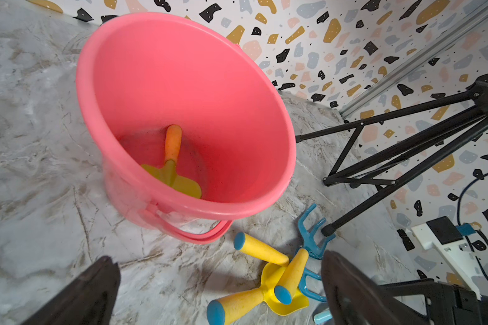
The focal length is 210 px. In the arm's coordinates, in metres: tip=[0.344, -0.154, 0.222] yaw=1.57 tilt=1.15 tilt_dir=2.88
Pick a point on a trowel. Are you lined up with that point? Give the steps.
Trowel: at (173, 174)
Going straight down, the gripper lands at: (132, 290)
Offset right in the picture: about 0.010 m
Offset up in the picture: about 0.107 m
Picture right, in the arm's axes = (cos(yaw), sin(yaw)) = (cos(1.57), sin(1.57)) = (0.001, 1.000)
Picture up, in the arm's axes = (-sin(yaw), cos(yaw)) = (-1.000, 0.001)
Move = offset right * picture right + offset up * picture up = 0.010 * (0.001, 1.000) + 0.107 * (-1.000, 0.001) = (-0.107, 0.010) m
New position = tip + move = (0.344, -0.154) + (-0.107, 0.010) = (0.237, -0.144) m
Length of the move = sqrt((-0.107)^2 + 0.010^2) = 0.107 m
Lined up (within 0.02 m)? 0.107 >= 0.02, so no
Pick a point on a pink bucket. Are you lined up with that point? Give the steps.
Pink bucket: at (184, 81)
Going straight down, the gripper lands at: (132, 290)
Offset right in the picture: about -0.003 m
Offset up in the picture: about 0.220 m
Picture right, in the arm's axes = (cos(yaw), sin(yaw)) = (cos(1.57), sin(1.57)) = (0.001, 1.000)
Picture up, in the arm's axes = (-sin(yaw), cos(yaw)) = (-1.000, 0.001)
Move = offset right * picture right + offset up * picture up = -0.003 * (0.001, 1.000) + 0.220 * (-1.000, 0.001) = (-0.220, -0.003) m
New position = tip + move = (0.344, -0.154) + (-0.220, -0.003) = (0.124, -0.157) m
Length of the move = sqrt((-0.220)^2 + (-0.003)^2) = 0.220 m
Lined up (within 0.02 m)? 0.220 >= 0.02, so no
